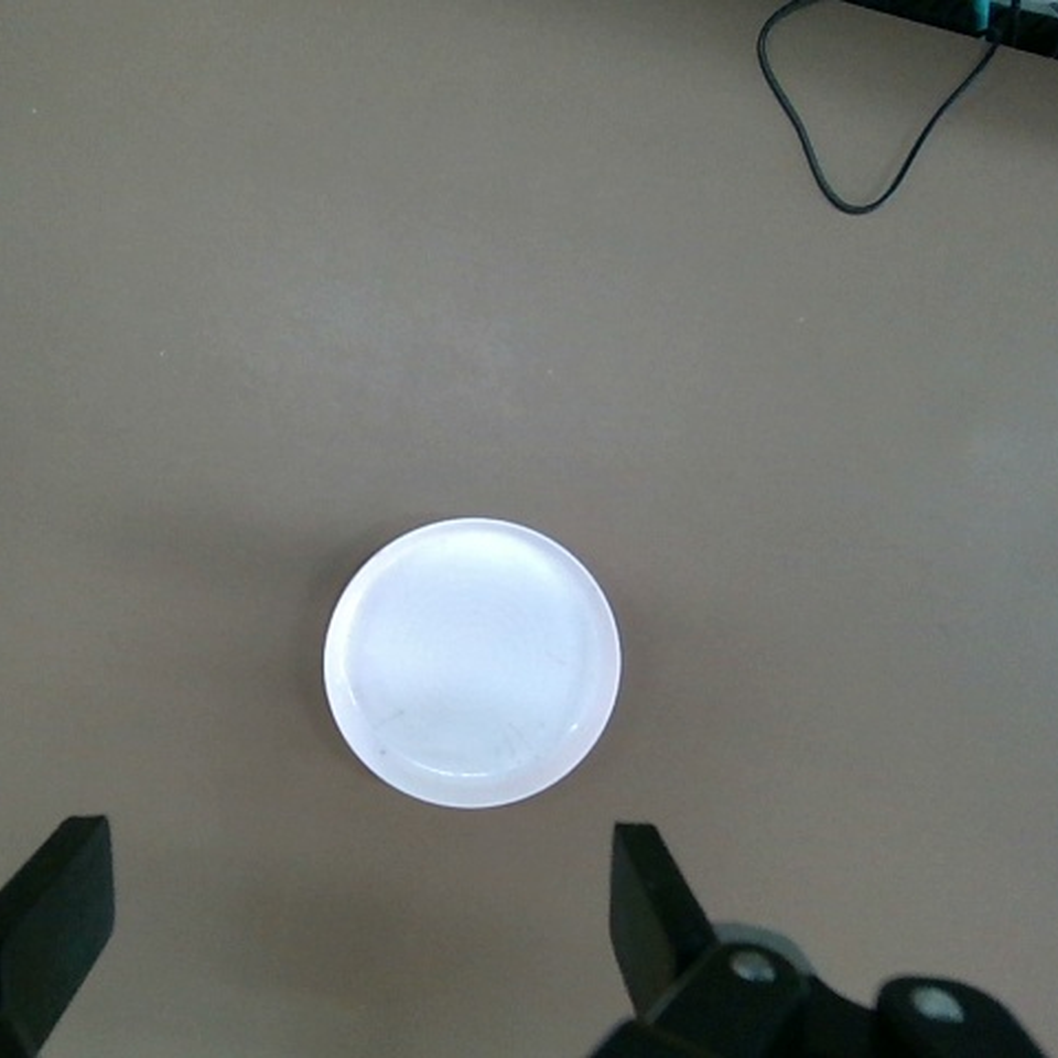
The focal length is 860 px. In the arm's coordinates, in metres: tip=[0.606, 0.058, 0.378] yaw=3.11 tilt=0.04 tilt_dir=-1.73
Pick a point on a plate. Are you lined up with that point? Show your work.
Plate: pixel (472, 651)
Going straight down, the gripper lands at: (401, 580)
Error right in the image ≈ 0.045 m
Error up in the image ≈ -0.047 m
Image right, in the arm's axes = (cos(yaw), sin(yaw)) = (cos(3.11), sin(3.11)) = (-1.000, 0.032)
Image up, in the arm's axes = (-sin(yaw), cos(yaw)) = (-0.032, -1.000)
Move = error right * image right + error up * image up = 0.045 * (-1.000, 0.032) + (-0.047) * (-0.032, -1.000) = (-0.043, 0.048) m
Goal = tip + move = (0.606, 0.058) + (-0.043, 0.048) = (0.563, 0.106) m
Distance to move = sqrt((-0.043)^2 + 0.048^2) = 0.064 m
Lined up (within 0.02 m)? 0.064 >= 0.02, so no
